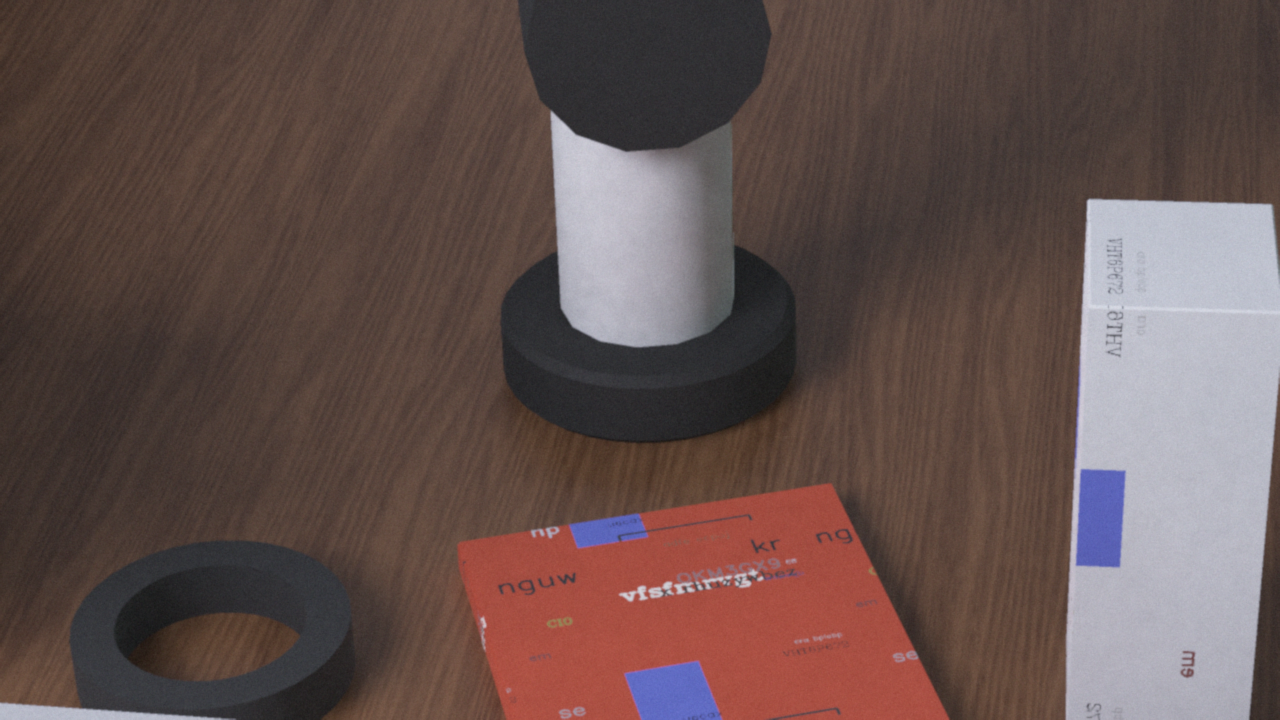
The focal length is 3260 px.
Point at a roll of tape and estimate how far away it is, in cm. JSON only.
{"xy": [215, 590], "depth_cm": 132.5}
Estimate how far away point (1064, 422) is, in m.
1.43
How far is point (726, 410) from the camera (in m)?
1.42
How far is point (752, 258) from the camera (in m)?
1.49
